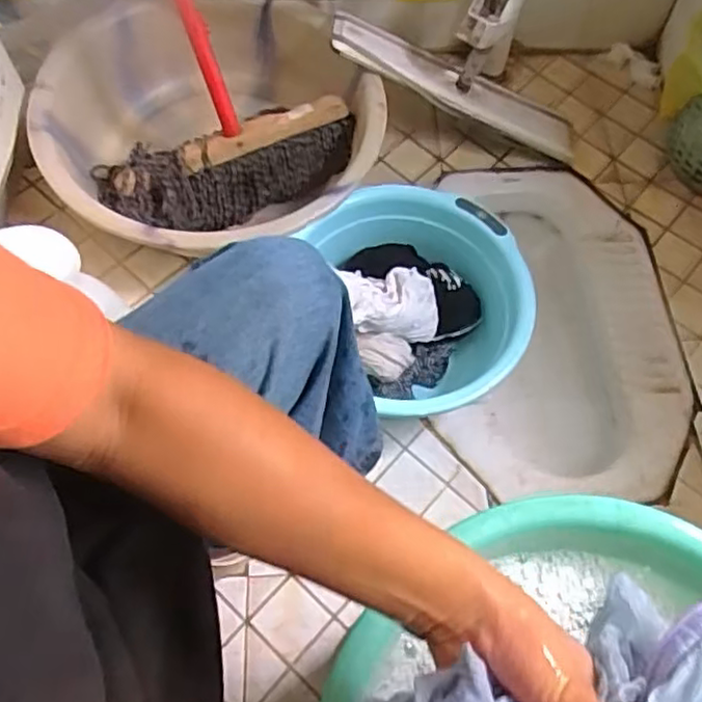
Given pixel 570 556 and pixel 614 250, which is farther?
pixel 614 250

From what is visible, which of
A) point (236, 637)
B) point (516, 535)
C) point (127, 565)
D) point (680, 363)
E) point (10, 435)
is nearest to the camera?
point (10, 435)

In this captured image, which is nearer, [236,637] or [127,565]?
[127,565]

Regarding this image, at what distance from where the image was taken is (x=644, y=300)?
3.379 ft

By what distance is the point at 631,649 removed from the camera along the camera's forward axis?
0.34 m

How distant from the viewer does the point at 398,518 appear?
1.130 ft

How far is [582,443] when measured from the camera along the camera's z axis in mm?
1018

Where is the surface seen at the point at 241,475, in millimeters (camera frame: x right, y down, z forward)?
(-53, 60, 338)

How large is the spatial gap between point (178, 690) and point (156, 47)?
1.00m

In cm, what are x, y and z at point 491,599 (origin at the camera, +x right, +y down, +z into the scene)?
(6.8, 11.8, 33.0)

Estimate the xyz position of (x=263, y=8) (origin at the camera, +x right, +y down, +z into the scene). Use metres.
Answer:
(-0.136, -0.539, 1.059)

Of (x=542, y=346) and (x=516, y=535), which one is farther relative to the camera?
(x=542, y=346)

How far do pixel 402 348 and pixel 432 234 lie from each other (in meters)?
0.17

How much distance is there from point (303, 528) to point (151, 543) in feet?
0.50

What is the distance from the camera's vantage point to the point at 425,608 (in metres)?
0.34

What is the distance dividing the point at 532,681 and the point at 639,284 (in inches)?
33.45

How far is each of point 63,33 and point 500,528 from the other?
106.3 cm

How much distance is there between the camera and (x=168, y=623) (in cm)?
44.3

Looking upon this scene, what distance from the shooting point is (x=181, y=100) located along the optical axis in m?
1.17

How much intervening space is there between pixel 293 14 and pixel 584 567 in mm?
925

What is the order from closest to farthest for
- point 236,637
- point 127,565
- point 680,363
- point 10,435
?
point 10,435
point 127,565
point 236,637
point 680,363

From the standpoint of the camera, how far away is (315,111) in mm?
1029

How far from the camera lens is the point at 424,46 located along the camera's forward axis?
1.09 meters
